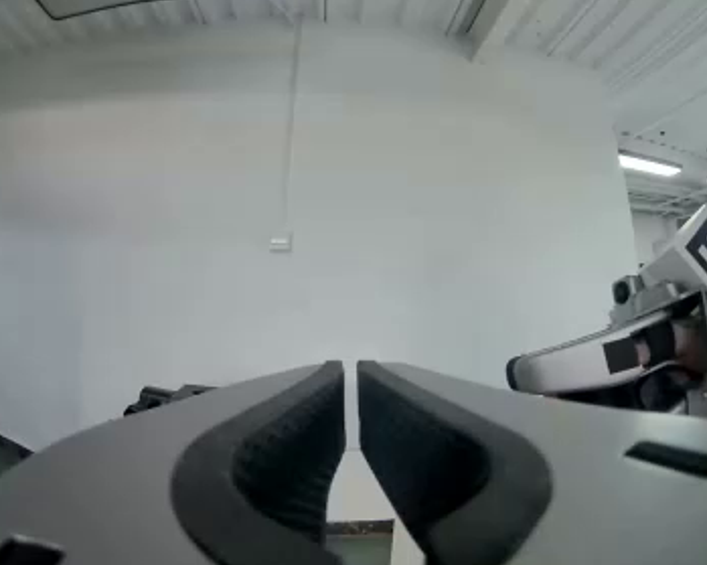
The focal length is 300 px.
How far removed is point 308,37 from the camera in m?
1.276

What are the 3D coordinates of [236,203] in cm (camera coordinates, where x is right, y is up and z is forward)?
(-51.7, 33.4, 125.1)

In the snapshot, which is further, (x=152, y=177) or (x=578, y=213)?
(x=578, y=213)

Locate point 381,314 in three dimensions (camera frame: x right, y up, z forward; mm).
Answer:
(118, -137, 1294)

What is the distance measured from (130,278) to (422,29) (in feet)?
6.609

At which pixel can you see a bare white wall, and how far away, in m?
(203, 229), 1.241 m

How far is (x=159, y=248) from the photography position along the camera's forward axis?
1226 millimetres

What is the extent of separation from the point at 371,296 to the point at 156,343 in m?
0.959

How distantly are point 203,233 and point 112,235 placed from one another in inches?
19.03

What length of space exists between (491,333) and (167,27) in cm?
242.1

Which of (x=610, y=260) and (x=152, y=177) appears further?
(x=610, y=260)

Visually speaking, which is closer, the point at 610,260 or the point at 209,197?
the point at 209,197

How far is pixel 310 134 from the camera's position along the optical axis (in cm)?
127.6

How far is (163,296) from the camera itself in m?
1.228

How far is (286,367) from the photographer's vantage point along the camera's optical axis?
49.70 inches

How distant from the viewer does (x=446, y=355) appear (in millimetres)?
1316

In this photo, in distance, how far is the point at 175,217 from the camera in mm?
1231

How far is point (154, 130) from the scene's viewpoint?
1.220 metres
